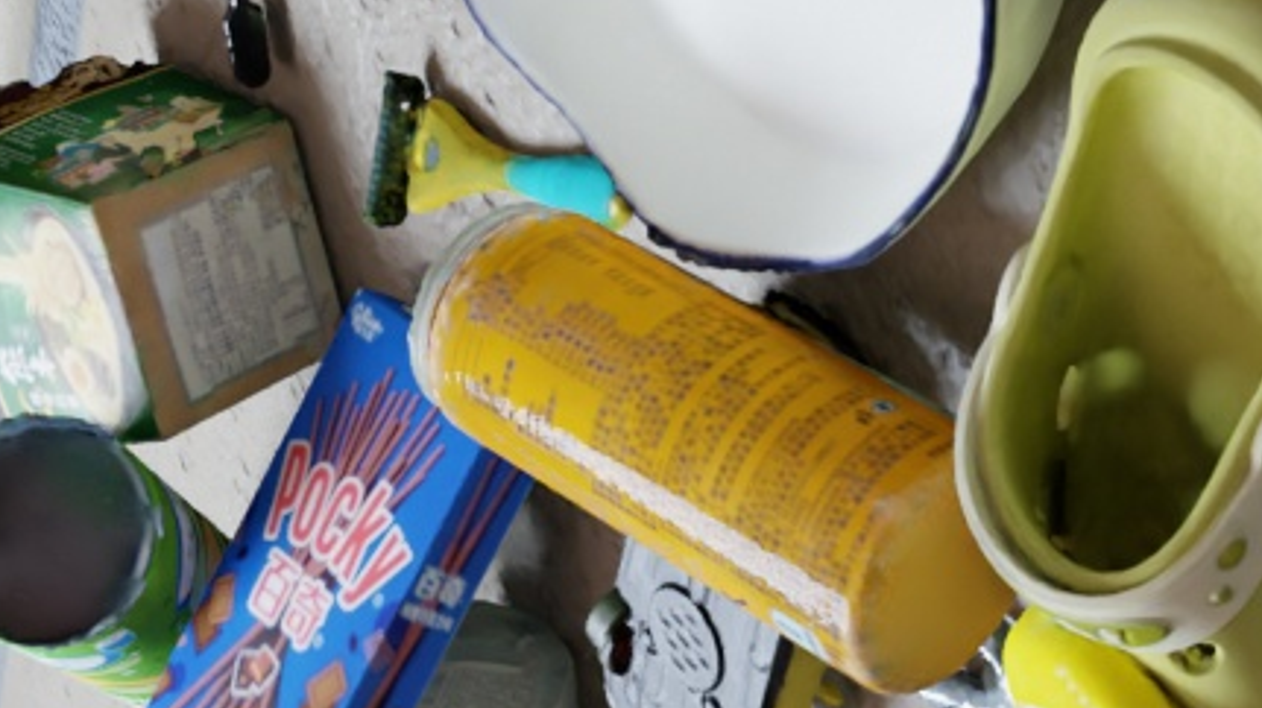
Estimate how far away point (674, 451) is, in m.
0.555
